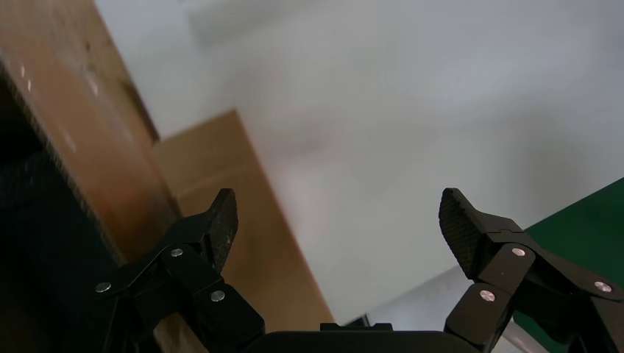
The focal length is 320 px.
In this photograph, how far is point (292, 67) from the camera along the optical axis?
0.411 meters

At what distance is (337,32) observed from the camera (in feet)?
1.358

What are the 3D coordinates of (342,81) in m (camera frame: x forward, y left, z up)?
(0.430, -0.040, 0.133)

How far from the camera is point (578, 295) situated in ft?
0.299

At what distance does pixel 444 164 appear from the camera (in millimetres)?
494

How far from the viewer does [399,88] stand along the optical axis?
45.1 cm

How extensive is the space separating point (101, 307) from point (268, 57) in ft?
1.206

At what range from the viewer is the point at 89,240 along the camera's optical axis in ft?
1.365

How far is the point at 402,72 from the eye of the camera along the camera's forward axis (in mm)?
447

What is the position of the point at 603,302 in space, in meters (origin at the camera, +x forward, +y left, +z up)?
(0.085, -0.078, -0.033)

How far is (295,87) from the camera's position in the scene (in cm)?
41.7

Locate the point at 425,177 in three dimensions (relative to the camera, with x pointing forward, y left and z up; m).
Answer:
(0.492, -0.173, 0.004)

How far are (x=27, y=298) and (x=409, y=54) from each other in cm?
61.0

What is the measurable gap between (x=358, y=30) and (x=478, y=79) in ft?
0.661

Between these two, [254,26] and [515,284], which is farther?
[254,26]

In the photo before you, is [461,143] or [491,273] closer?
[491,273]

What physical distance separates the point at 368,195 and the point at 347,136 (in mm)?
96

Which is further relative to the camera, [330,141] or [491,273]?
[330,141]

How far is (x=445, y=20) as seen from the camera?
442 mm

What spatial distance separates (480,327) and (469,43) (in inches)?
19.18

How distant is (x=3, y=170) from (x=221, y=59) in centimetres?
24.3
